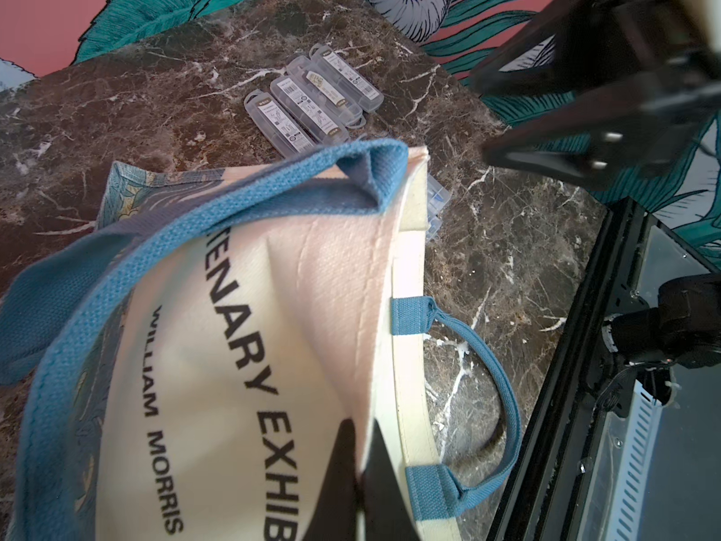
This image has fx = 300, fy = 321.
What's the camera depth reading for the surface at (100, 180) in cm? A rough figure will do.
=> Looks like 34 cm.
What's the length of the vector from the surface at (100, 180) to the surface at (230, 232) in cm? A rough figure will do.
=> I get 35 cm.
Could you estimate how far the surface at (230, 232) is from the camera in cm? A rough figure will do.
=> 11 cm or so.
Give me the depth of the surface at (531, 324). Give it in cm. A rough figure will do.
=> Somewhere near 43 cm.
Could you work out the distance between the surface at (651, 449) and the surface at (166, 185) in cm? A rough figure will do.
=> That's roughly 69 cm.
How far away does the surface at (3, 36) sit from the point where this was shot in cm? A rough figure will do.
=> 32 cm, roughly.
How far is the surface at (531, 324) to the surface at (3, 36) in cm? A rough figure will do.
=> Best guess: 71 cm.
